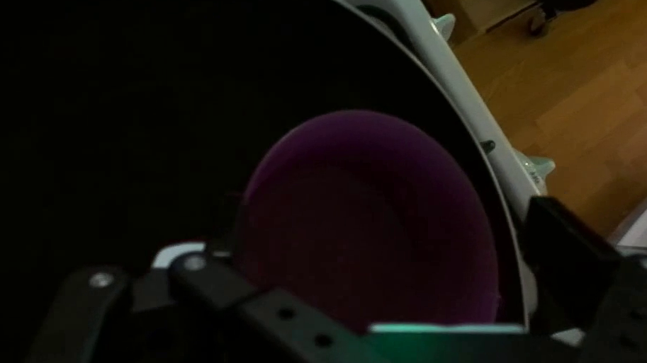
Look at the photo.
The Euclidean distance from the purple bowl near <366, 210> to the pan near <40, 98> measures 133 mm.
The Euclidean distance from pixel <567, 112> to pixel <224, 267> measures 1805 mm.
The Euclidean distance from pixel <629, 76> to pixel <597, 127> measures 266 mm.
The Euclidean distance from pixel <616, 18> to pixel <351, 196> measures 2049 mm.
From the camera's viewpoint, the farther of pixel <515, 226> and the purple bowl near <366, 210> is pixel <515, 226>.
Measured from the camera, the closer of pixel <616, 18> and the pan near <40, 98> is the pan near <40, 98>.
Pixel <597, 127> has a depth from the camera of 1744 mm.
In this photo, of pixel <629, 76> and pixel <224, 267>, the more distant one is pixel <629, 76>.
